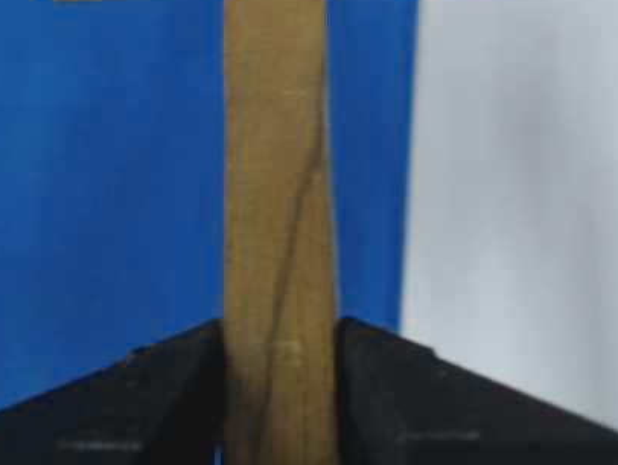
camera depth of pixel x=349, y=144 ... 0.343 metres
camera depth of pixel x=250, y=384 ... 0.145 metres
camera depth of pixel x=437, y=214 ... 0.327 metres
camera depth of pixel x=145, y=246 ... 0.329 metres
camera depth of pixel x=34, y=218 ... 0.334 metres
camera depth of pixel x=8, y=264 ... 0.328 metres
